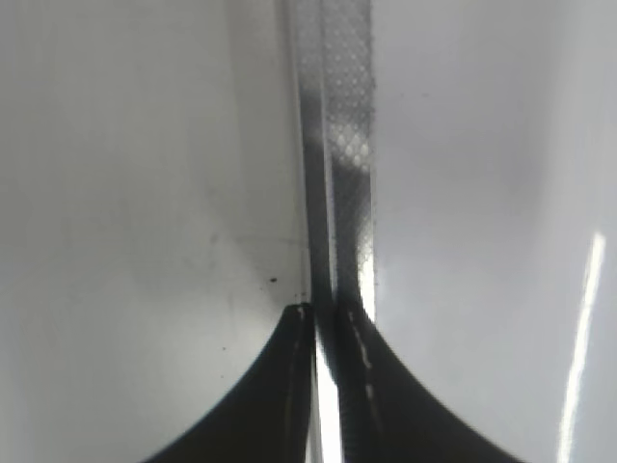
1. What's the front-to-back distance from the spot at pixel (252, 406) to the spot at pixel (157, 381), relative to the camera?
65 millimeters
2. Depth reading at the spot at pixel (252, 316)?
142 millimeters
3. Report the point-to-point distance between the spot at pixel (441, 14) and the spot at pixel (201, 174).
73 millimeters
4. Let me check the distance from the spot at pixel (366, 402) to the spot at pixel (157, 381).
85 millimeters
